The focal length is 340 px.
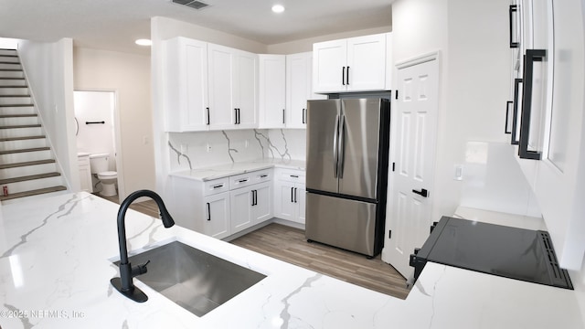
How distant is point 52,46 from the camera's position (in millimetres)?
5055

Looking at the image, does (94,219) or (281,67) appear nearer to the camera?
(94,219)

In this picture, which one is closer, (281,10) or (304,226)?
(281,10)

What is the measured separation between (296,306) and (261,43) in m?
4.73

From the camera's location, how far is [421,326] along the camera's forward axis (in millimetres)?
1062

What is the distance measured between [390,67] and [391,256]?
1.94 meters

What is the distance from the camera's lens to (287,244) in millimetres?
4152

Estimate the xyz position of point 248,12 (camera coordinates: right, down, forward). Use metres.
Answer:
(-0.48, -1.63, 3.66)

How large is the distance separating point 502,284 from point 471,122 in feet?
4.89

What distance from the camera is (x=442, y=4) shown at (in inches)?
104

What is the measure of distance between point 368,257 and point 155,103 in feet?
9.74

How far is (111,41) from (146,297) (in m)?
4.77

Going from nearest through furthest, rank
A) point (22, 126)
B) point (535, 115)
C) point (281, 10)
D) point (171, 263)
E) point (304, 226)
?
point (535, 115)
point (171, 263)
point (281, 10)
point (304, 226)
point (22, 126)

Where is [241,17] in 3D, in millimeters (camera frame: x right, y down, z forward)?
(-574, -1661, 3871)

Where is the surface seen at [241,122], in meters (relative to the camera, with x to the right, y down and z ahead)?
(-0.67, -0.55, 4.53)

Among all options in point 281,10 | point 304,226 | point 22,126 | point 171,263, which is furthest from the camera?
point 22,126

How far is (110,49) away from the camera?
18.1 ft

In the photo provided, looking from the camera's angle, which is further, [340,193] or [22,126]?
[22,126]

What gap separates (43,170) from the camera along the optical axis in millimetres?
5367

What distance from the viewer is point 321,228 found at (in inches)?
158

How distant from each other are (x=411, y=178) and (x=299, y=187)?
69.0 inches

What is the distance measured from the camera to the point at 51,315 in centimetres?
113

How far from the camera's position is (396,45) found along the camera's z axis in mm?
3371
